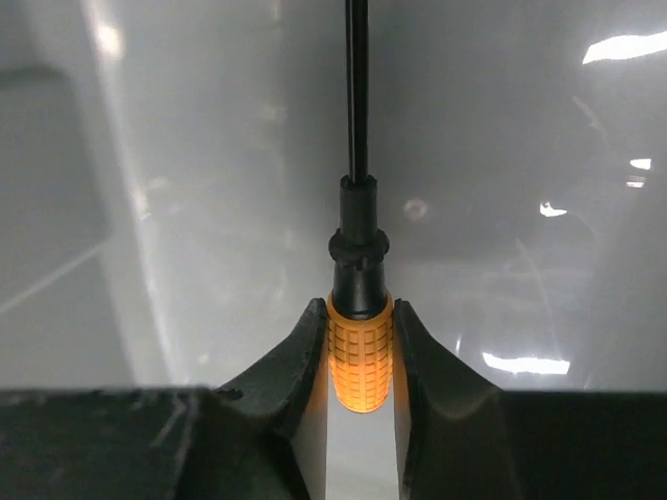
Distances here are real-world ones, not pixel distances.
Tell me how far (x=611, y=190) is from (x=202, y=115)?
14.1 cm

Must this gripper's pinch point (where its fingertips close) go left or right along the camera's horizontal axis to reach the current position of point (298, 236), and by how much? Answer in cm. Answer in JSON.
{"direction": "left", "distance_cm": 2.4}

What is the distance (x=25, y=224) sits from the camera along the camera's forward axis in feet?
0.525

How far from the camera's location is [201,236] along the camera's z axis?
196 mm

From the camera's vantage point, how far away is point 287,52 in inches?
5.78

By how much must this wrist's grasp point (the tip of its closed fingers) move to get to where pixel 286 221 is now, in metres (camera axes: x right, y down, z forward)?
(-0.029, -0.030, 0.030)

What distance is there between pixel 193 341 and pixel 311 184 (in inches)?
4.48

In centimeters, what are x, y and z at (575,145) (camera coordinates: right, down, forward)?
(7.3, -3.2, 13.0)

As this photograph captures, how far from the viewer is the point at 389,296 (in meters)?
0.135

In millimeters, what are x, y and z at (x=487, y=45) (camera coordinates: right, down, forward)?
(44, -59, 126)

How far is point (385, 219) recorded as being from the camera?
0.163 m

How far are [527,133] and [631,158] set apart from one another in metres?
0.031

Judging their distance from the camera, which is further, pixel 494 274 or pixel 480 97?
pixel 494 274

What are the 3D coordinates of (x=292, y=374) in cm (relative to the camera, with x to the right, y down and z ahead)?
(-0.8, 2.4, 8.6)

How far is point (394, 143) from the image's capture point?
14.8 centimetres

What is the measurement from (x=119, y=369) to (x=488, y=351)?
16.8 centimetres

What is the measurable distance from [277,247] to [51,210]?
0.081m

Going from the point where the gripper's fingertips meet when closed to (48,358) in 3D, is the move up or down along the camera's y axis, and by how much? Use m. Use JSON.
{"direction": "down", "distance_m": 0.022}

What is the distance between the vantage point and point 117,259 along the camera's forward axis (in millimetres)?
199

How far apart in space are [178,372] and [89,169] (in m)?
0.120

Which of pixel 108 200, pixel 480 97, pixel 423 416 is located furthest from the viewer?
pixel 108 200

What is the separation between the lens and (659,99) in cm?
11.8

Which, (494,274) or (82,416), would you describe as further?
(494,274)

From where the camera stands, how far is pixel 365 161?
0.112m

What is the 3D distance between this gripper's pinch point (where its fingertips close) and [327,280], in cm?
4.0

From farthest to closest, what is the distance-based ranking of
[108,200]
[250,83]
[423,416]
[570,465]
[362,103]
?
[108,200], [250,83], [362,103], [423,416], [570,465]

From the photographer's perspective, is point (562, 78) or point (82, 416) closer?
point (82, 416)
